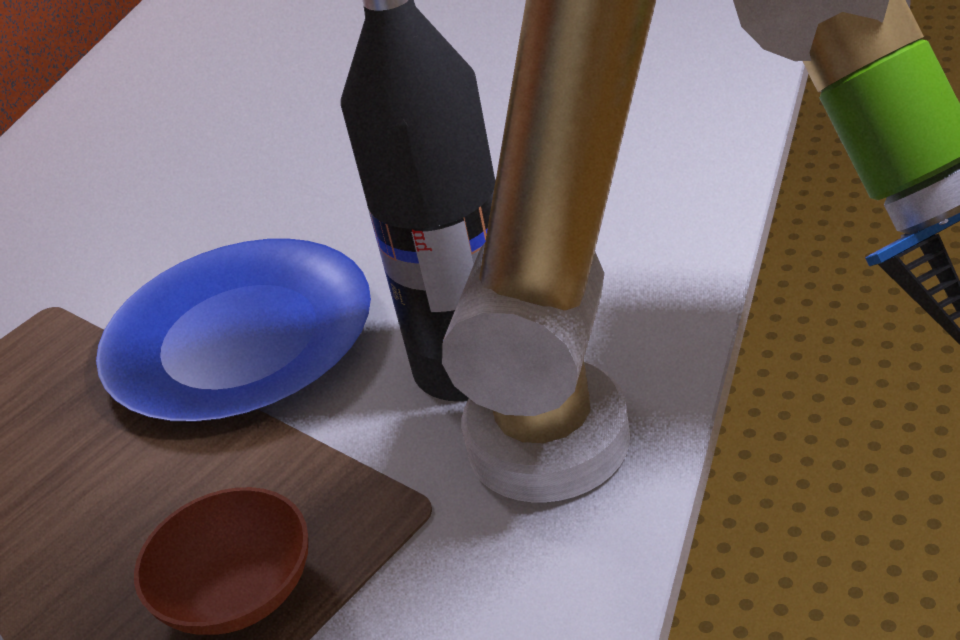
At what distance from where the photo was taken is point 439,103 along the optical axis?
0.79 meters

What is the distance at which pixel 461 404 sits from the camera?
3.062 ft

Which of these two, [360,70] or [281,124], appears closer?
[360,70]

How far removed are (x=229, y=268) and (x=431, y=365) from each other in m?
0.26

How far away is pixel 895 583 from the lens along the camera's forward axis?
5.819ft

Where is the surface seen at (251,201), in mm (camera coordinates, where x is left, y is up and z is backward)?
(210, 109, -1192)

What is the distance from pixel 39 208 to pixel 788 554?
3.731 feet

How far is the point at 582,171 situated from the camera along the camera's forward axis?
0.70 meters

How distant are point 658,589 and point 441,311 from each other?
23.8 centimetres

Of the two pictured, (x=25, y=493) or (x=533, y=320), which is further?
(x=25, y=493)

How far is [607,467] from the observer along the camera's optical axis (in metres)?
0.84

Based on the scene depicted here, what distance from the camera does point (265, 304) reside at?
3.458 feet

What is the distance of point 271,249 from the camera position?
3.592 feet

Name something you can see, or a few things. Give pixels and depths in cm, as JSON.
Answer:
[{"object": "bowl", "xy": [222, 561], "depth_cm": 84.5}]

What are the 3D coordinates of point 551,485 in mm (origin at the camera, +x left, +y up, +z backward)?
(-46, -106, -832)

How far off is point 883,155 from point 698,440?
0.787 ft

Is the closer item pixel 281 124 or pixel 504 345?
pixel 504 345

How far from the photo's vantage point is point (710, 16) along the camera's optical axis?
4.326 ft
